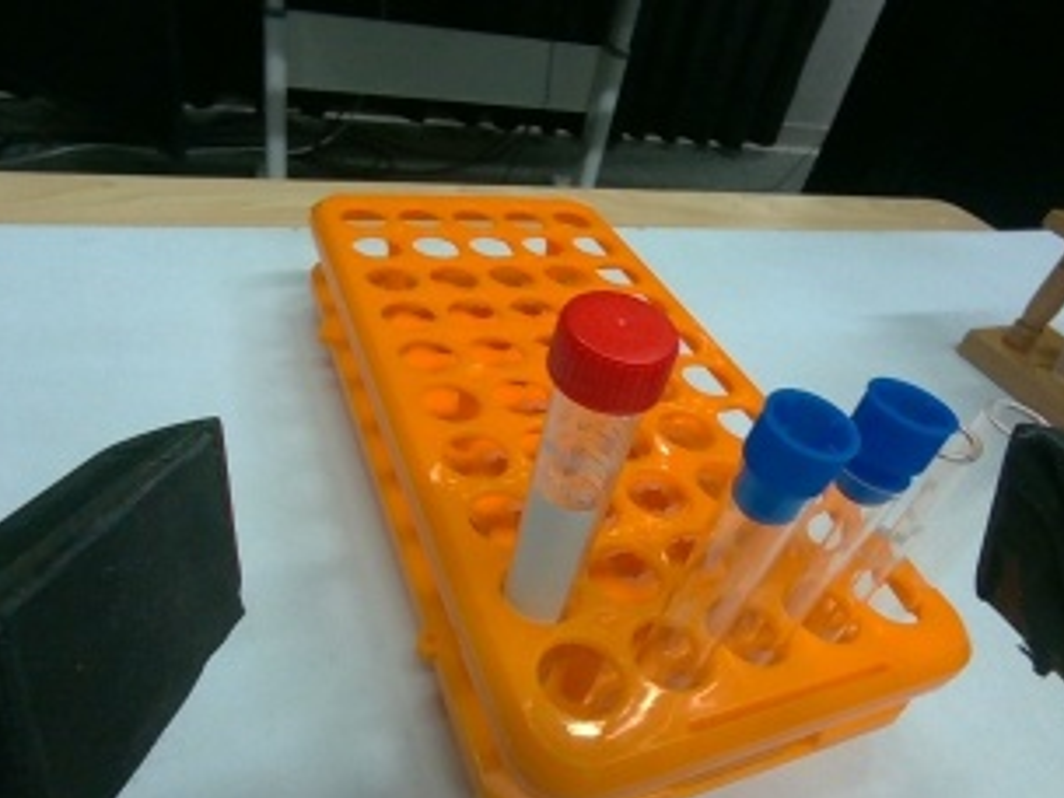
From the viewpoint of this photo, the orange rack near (449,271) is 0.276 m away.
Edge to edge, the red cap near (614,341) spans 0.019 m.
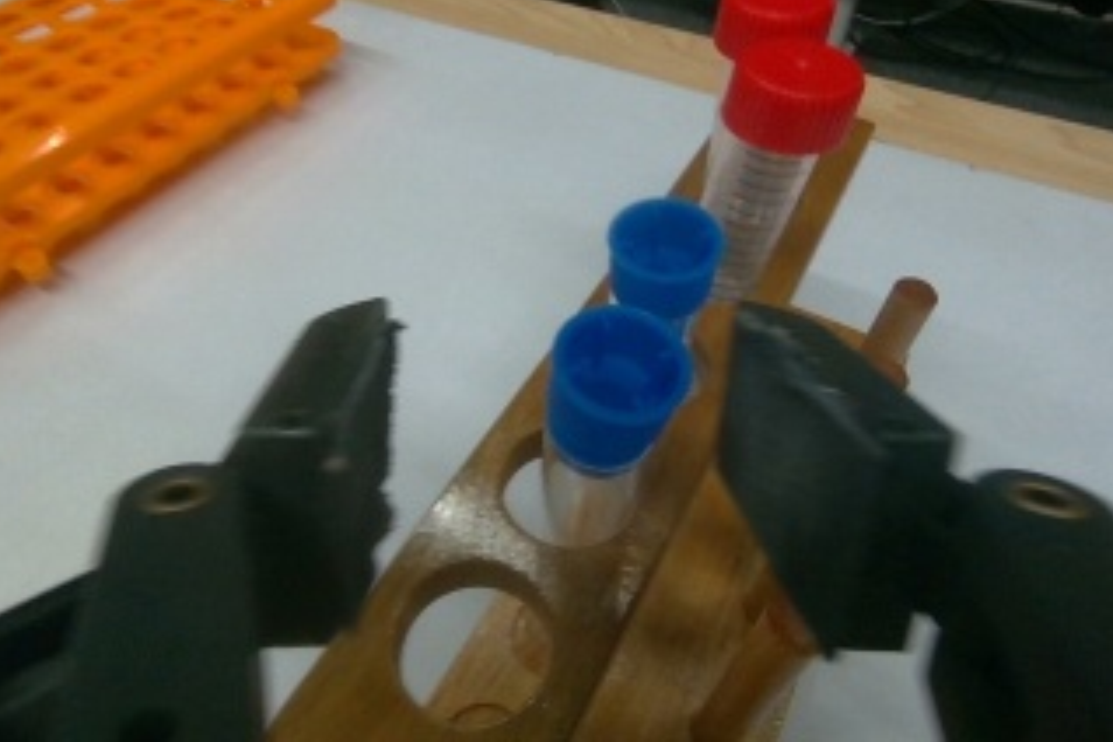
From the viewpoint of this photo, the blue cap near (621,358) is 0.078 m away.
Edge to edge, the blue cap near (621,358) spans 0.013 m.
